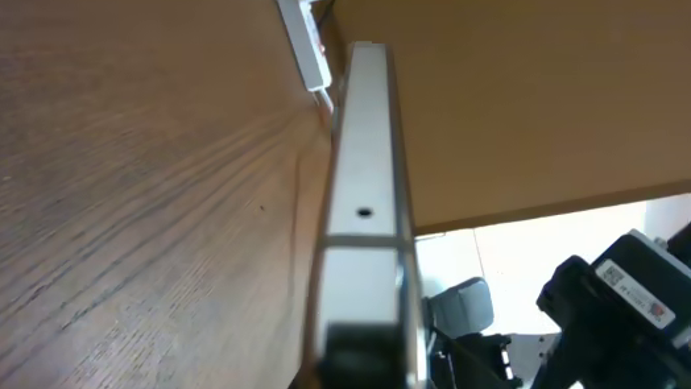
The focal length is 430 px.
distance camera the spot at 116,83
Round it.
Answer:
22 centimeters
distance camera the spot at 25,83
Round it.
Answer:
17 centimeters
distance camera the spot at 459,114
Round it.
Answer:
91 centimeters
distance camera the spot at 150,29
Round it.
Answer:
26 centimeters
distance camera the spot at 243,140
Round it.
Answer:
34 centimeters
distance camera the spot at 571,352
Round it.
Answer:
20 centimeters
